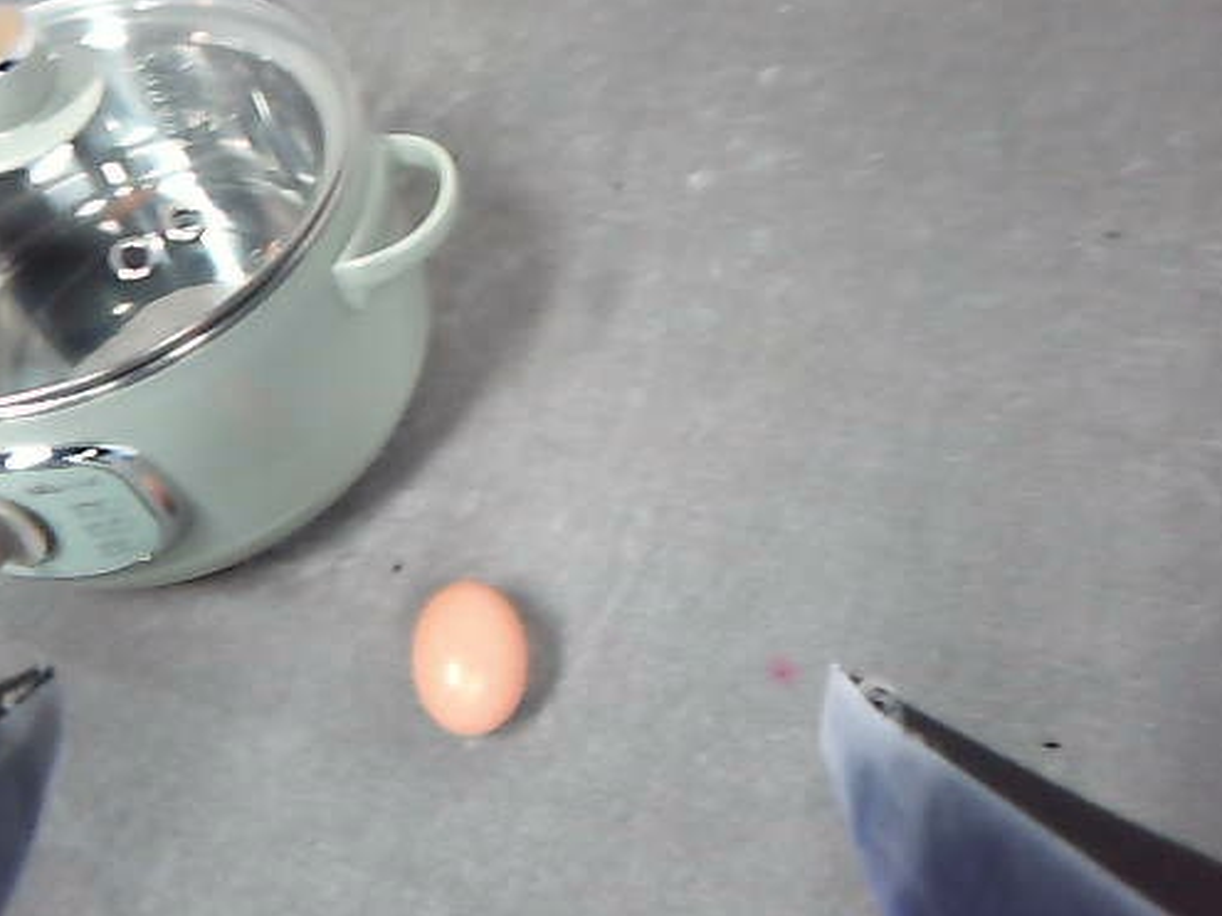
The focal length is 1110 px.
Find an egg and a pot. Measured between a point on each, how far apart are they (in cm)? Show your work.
Egg: pixel (475, 657), depth ≈ 39.8 cm
Pot: pixel (225, 450), depth ≈ 40.4 cm
Offset across the image ≈ 11.7 cm
Depth offset = 40.4 − 39.8 = 0.6 cm
Total distance = √(offset across the image² + depth offset²) = √(11.7² + 0.6²) = 11.7 cm
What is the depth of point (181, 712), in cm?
44.7
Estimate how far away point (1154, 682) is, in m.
0.384
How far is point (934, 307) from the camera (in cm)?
48.8
